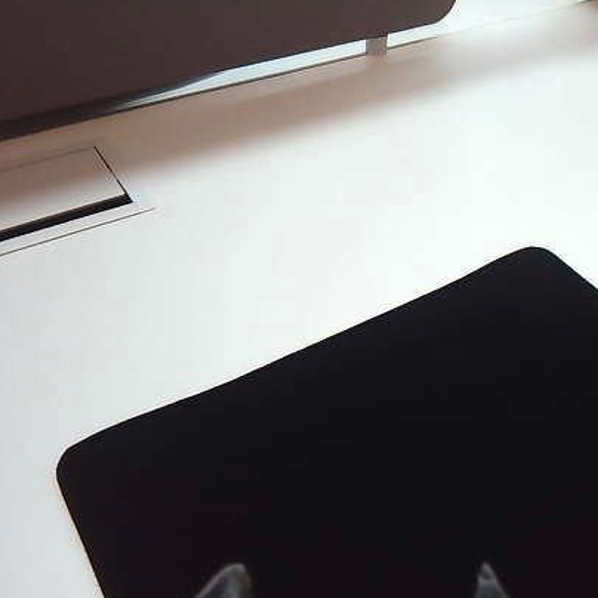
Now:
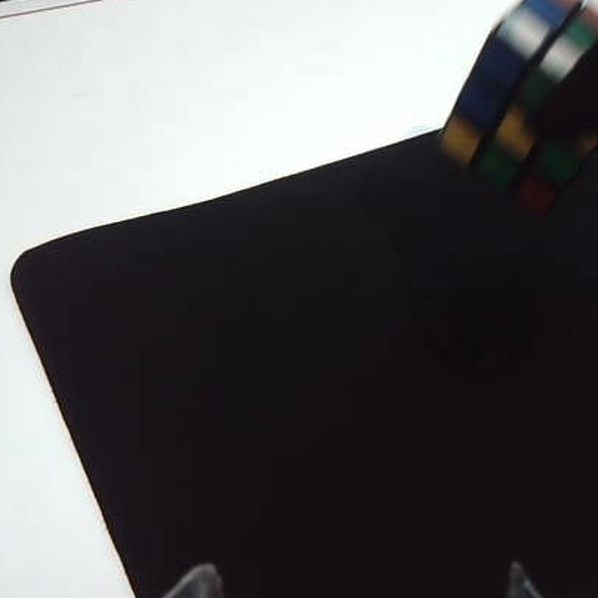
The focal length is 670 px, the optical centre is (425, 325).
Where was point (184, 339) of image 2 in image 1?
[208, 511]
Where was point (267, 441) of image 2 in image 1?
out of view
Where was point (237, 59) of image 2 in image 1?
[247, 253]
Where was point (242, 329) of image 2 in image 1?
[259, 495]
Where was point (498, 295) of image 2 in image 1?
[491, 439]
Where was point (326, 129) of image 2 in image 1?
[327, 304]
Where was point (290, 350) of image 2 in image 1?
[304, 511]
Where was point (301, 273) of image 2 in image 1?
[310, 437]
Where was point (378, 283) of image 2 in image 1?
[380, 439]
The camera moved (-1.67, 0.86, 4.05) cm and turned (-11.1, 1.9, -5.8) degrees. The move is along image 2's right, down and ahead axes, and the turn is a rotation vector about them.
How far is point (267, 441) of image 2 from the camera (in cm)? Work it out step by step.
In image 1: out of view, so can't triangulate
Depth ≈ 29.5 cm
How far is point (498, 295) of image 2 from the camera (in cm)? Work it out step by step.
In image 1: (491, 439)
Lens distortion: small
Without the rotation = (491, 439) rotated by (11.1, -1.9, 5.8) degrees = (463, 313)
Shift in x = 463 − 498 = -35 px
Pixels from centre = 463 − 425 = 38 px
Depth = (focal length × move right − pixels from centre × move ahead) ÷ shift = (670 × (-1.67) − 38 × 4.05) ÷ (-35) = (-1118.9 − 153.9) ÷ (-35) = -1272.8 ÷ (-35) = 36.4 cm
